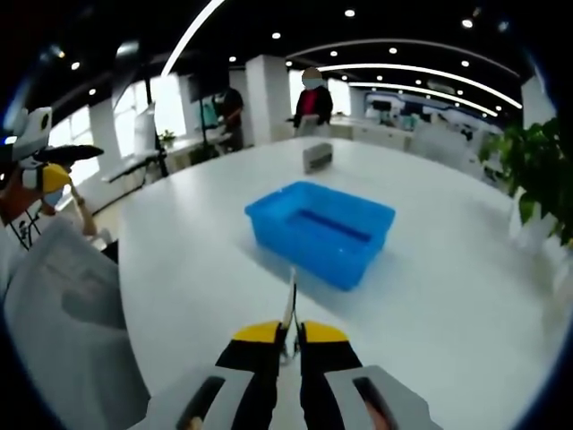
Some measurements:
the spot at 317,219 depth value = 300 mm
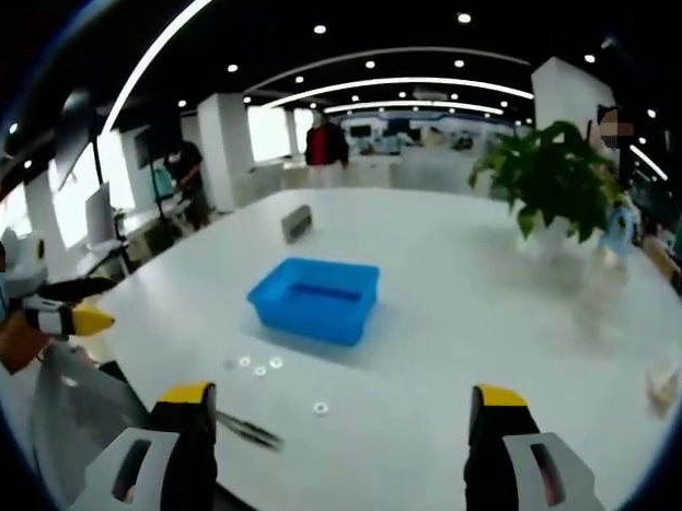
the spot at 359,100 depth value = 4981 mm
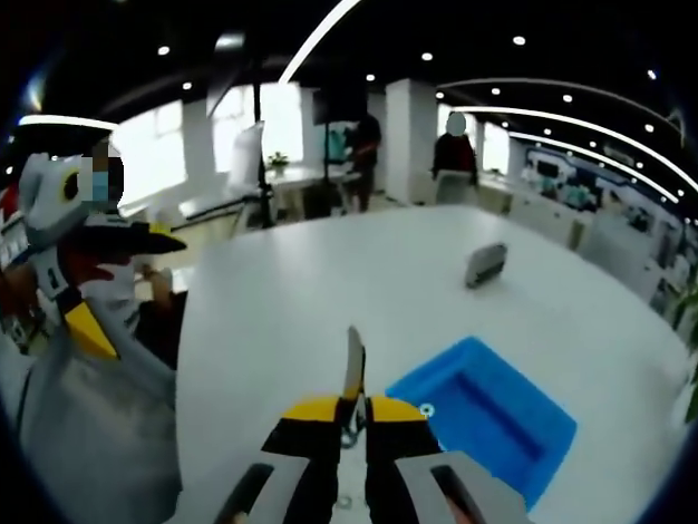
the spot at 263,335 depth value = 307 mm
